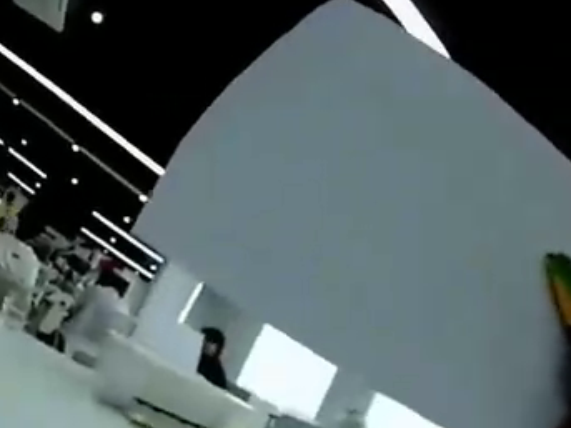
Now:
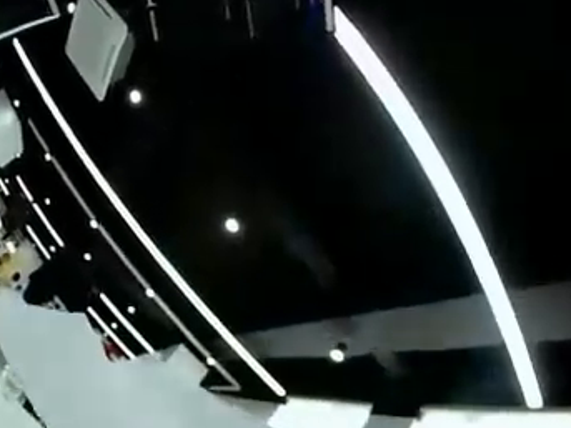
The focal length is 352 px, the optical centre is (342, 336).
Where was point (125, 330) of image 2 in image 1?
[126, 242]
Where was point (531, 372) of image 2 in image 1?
hidden
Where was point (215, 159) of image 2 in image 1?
[190, 54]
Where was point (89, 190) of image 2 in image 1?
[64, 117]
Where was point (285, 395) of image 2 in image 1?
hidden
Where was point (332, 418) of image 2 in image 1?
hidden
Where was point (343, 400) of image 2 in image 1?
hidden
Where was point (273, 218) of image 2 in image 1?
hidden
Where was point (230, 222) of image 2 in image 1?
hidden
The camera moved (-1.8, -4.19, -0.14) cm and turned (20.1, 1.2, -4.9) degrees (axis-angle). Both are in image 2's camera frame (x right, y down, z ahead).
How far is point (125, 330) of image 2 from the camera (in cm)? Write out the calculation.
Match in image 1: (126, 242)
Lens distortion: too large to triangulate
Depth ≈ 592.0 cm
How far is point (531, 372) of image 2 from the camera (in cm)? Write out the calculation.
Match in image 1: hidden, so can't triangulate
Depth ≈ 218.4 cm
